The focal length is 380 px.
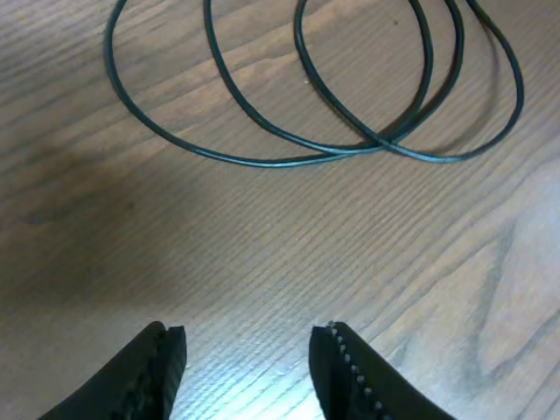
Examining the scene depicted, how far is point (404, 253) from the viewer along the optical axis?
0.802 ft

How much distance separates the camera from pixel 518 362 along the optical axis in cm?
24.6

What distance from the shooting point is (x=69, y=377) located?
0.18 meters

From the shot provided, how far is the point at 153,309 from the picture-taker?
197mm

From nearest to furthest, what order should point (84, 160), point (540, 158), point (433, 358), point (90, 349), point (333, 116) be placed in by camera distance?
point (90, 349), point (84, 160), point (433, 358), point (333, 116), point (540, 158)

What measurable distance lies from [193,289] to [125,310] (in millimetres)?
37

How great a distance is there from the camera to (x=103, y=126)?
21.4 cm

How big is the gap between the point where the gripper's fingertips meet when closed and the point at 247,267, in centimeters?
12.2

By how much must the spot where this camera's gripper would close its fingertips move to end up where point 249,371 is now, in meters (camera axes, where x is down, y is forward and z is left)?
(0.053, 0.108, 0.008)

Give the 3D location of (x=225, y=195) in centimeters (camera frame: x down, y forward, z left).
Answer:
(-0.9, 22.3, 3.2)

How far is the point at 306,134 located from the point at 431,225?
0.329ft

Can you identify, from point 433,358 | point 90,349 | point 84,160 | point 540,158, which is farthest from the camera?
point 540,158

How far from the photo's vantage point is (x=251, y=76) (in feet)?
0.81

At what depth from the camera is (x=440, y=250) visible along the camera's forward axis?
0.25 metres

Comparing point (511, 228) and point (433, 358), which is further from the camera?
point (511, 228)

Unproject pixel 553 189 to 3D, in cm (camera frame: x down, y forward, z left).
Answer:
(-1.5, 28.8, -19.7)

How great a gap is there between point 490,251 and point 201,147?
0.658ft

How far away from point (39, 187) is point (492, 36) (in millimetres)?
345

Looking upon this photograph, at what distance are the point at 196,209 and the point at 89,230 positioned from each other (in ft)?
0.20

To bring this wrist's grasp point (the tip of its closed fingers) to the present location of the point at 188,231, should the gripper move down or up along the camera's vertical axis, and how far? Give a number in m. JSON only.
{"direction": "up", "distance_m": 0.022}

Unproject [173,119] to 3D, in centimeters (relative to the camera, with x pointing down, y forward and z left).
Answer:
(-5.5, 22.6, 6.5)

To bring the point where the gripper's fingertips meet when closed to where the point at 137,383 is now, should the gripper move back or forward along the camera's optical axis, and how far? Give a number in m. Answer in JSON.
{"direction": "back", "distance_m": 0.029}

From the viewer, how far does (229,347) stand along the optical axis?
0.20m

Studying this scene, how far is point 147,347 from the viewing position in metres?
0.07

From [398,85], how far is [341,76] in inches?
1.70

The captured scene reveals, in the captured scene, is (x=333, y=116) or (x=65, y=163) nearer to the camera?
(x=65, y=163)

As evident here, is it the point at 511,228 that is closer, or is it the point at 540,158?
the point at 511,228
